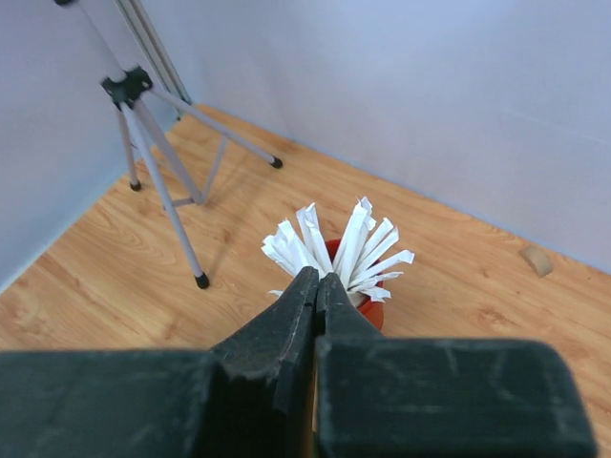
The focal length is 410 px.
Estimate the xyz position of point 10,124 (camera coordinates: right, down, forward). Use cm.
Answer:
(-49.6, -17.6, 72.1)

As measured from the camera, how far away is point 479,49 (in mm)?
448

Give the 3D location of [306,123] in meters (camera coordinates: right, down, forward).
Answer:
(0.004, -0.198, 0.769)

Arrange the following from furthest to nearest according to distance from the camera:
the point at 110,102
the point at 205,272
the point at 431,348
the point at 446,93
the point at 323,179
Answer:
the point at 110,102, the point at 323,179, the point at 205,272, the point at 446,93, the point at 431,348

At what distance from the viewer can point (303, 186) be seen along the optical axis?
0.776 m

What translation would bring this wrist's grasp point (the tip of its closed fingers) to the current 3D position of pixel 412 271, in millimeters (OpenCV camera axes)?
(169, 51, 501)

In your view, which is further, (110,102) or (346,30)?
(110,102)

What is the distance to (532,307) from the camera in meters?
0.589

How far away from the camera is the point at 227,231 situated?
0.750m

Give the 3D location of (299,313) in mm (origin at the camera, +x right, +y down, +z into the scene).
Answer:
(-1, 20, 100)

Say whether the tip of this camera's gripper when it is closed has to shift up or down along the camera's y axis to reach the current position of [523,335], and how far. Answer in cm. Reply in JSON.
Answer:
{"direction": "down", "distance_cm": 13.8}

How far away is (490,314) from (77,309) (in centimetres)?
67.2

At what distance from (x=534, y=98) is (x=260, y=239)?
0.472 meters

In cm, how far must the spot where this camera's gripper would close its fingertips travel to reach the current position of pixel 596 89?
42.5

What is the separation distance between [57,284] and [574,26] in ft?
2.769

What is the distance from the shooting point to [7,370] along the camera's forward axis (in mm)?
35

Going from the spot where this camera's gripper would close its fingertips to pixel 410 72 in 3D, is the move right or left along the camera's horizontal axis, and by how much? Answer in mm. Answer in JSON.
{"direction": "right", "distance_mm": 134}

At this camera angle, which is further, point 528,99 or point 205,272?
point 205,272

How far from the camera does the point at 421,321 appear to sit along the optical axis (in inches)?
23.92

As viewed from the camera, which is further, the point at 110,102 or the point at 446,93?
the point at 110,102

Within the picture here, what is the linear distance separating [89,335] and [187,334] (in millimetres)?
167

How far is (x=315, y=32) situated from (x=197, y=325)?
47.9 centimetres

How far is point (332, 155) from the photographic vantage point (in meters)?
0.800

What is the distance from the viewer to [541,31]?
393 mm

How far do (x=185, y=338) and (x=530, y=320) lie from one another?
1.726 feet

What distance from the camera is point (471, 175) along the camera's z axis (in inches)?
24.06

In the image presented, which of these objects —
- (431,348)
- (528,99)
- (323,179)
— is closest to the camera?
(431,348)
